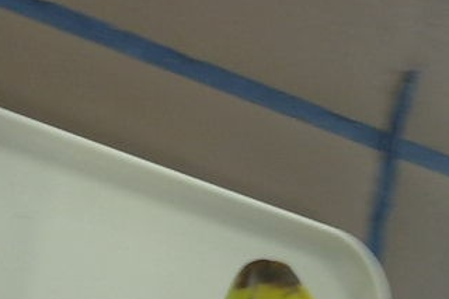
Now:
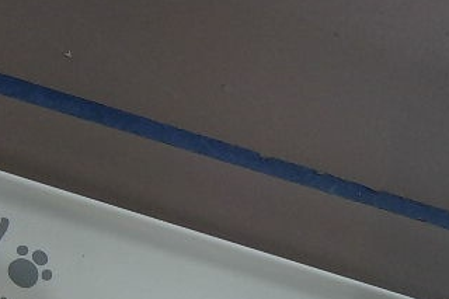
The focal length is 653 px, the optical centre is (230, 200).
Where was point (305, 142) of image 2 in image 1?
out of view
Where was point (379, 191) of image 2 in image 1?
[197, 60]
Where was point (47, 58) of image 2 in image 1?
out of view
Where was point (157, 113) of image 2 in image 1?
out of view
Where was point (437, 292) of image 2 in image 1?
[268, 194]
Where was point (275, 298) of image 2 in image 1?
[42, 187]
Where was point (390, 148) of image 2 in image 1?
[214, 6]
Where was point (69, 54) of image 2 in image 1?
out of view
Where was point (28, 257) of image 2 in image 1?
out of view
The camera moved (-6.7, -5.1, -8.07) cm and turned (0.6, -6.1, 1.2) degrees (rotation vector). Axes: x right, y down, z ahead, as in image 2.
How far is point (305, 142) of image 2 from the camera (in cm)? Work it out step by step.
Same point in image 1: out of view, so can't triangulate
Depth by eye: about 34.6 cm
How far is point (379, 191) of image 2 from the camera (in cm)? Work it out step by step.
Same point in image 1: (197, 60)
Lens distortion: small
With the camera's turn undone = (197, 60) rotated by (-0.6, 6.1, -1.2) degrees = (264, 67)
Shift in y = 67 - 191 = -124 px
Pixels from centre = 67 - 200 = -133 px
Depth = (focal length * move down - pixels from centre * move ahead) / shift = (653 * (-5.1) - (-133) * (-8.07)) / (-124) = (-3330.3 - 1073.31) / (-124) = -4403.61 / (-124) = 35.5 cm
